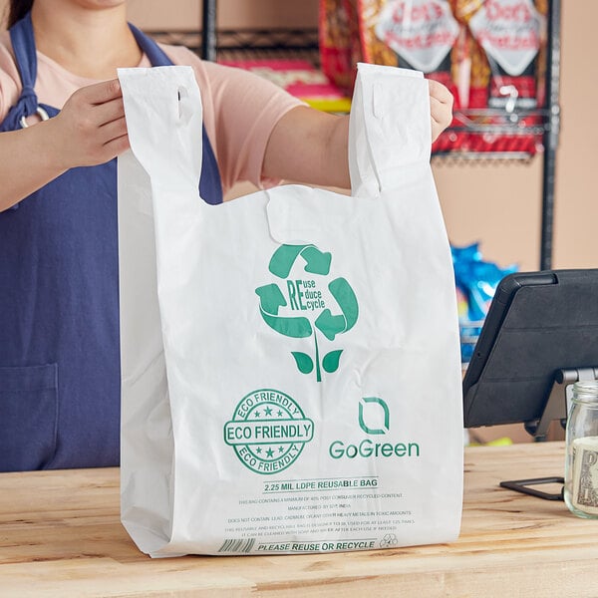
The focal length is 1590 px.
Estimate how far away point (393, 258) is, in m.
1.654
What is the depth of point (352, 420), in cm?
161.7
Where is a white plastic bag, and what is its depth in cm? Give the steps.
Pixel: (286, 340)
Opposite edges: (190, 69), (306, 551)
Size in the image = √((306 - 190)² + (551 - 69)²) = 496 px
Actual size ≈ 50.8 cm
Distance = focal length · actual size / size in the image = 1590 · 50.8 / 496 = 162.8 cm
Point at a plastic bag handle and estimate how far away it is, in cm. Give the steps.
Pixel: (387, 128)
Opposite edges: (375, 196), (397, 69)
Size in the image = √((397 - 375)² + (196 - 69)²) = 129 px
Actual size ≈ 14.0 cm
Distance = focal length · actual size / size in the image = 1590 · 14.0 / 129 = 172.6 cm
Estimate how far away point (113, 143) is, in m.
1.746
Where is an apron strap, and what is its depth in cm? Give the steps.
Pixel: (25, 66)
Opposite edges: (23, 17), (27, 116)
Size in the image = √((27 - 23)² + (116 - 17)²) = 99 px
Actual size ≈ 14.1 cm
Distance = focal length · actual size / size in the image = 1590 · 14.1 / 99 = 226.5 cm
